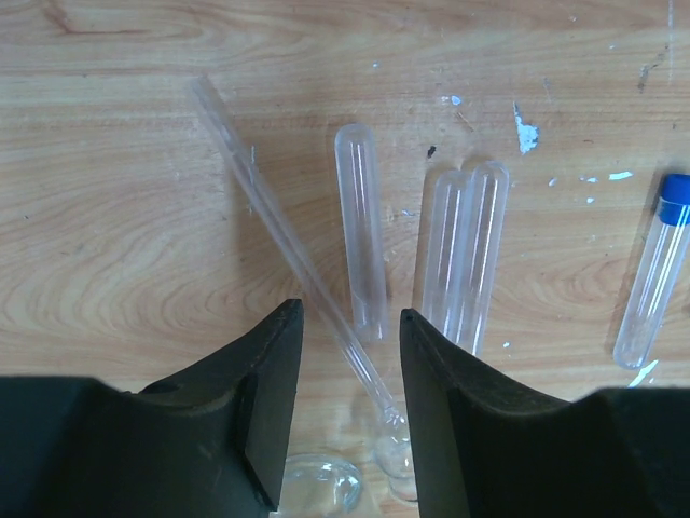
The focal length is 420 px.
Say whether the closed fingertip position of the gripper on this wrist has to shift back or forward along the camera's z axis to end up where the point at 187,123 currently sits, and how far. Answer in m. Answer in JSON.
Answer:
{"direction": "back", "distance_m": 0.021}

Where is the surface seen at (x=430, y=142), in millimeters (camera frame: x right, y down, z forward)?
(26, -40, 140)

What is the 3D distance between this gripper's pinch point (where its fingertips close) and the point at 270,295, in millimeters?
31

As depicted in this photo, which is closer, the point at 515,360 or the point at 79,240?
the point at 79,240

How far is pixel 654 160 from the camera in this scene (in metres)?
0.152

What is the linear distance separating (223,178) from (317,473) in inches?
5.54

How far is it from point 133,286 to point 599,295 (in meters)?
0.183

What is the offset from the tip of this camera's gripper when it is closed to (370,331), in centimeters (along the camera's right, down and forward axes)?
(0.8, 0.9, 1.8)

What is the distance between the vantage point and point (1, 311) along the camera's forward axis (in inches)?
5.73

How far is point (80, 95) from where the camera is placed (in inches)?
4.79

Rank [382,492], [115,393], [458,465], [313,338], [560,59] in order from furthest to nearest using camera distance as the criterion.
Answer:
1. [382,492]
2. [313,338]
3. [560,59]
4. [458,465]
5. [115,393]

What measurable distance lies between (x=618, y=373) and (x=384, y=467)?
0.388 feet

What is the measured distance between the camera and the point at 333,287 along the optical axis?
0.517ft

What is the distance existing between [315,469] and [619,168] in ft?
0.586

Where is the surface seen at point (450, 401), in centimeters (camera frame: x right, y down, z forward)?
(1.7, 2.4, 7.2)

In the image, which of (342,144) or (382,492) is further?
(382,492)

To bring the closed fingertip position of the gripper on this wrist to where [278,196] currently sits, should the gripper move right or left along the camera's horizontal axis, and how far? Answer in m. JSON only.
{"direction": "left", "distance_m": 0.024}

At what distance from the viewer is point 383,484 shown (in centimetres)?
20.5

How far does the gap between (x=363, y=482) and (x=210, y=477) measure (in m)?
0.162

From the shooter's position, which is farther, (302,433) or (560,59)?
(302,433)

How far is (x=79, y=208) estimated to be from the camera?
5.31 inches

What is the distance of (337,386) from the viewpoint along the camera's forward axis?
177 mm

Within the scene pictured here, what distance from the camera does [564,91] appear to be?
0.454ft

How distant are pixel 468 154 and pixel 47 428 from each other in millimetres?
137

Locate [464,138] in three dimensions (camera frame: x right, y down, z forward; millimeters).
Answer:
(38, -42, 141)

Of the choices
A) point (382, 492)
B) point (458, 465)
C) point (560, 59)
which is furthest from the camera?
point (382, 492)

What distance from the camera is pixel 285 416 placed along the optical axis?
0.391ft
